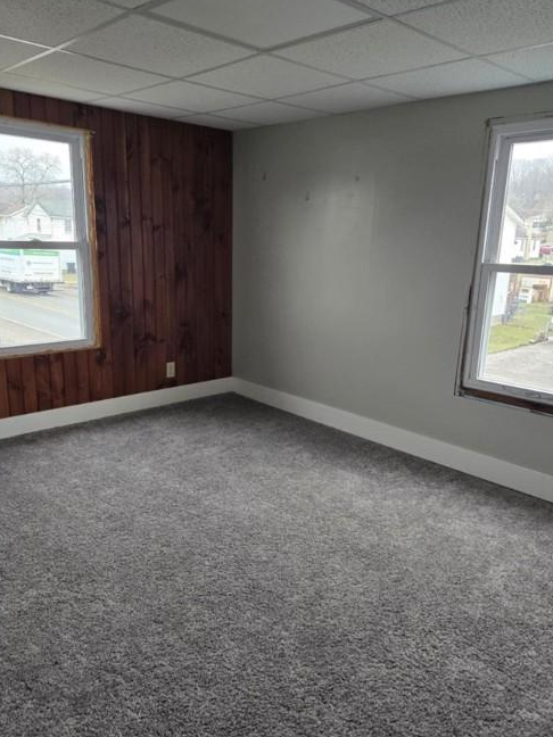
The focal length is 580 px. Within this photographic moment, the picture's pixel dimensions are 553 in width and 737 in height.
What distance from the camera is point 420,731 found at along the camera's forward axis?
67.3 inches

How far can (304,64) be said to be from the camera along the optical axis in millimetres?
2822

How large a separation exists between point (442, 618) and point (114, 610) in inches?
50.6

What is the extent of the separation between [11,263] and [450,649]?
11.5 feet

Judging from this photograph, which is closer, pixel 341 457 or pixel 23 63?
pixel 23 63

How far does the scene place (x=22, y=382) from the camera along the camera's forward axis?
4.04m

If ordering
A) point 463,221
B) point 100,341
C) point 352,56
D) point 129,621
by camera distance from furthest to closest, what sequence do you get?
point 100,341, point 463,221, point 352,56, point 129,621

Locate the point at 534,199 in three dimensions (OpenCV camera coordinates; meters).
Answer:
(1.41, -0.92, 3.25)

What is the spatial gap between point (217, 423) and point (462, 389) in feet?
6.03

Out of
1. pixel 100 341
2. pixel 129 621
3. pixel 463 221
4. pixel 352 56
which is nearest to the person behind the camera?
pixel 129 621

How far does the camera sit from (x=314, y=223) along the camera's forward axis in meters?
4.43

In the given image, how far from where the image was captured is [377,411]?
164 inches

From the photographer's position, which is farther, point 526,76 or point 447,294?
point 447,294

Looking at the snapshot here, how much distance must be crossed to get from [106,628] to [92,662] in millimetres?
179

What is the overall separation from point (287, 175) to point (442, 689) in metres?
3.74

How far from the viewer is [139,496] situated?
3.19 meters

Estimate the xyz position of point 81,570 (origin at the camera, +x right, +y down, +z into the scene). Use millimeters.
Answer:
(-856, 887, 2482)

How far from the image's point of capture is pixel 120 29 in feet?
7.82

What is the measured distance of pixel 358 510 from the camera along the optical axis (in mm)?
3116

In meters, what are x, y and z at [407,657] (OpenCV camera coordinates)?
(0.46, 1.02, 2.02)

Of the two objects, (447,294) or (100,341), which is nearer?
(447,294)

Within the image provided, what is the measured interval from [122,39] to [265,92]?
1139 millimetres

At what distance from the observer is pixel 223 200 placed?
5048 millimetres
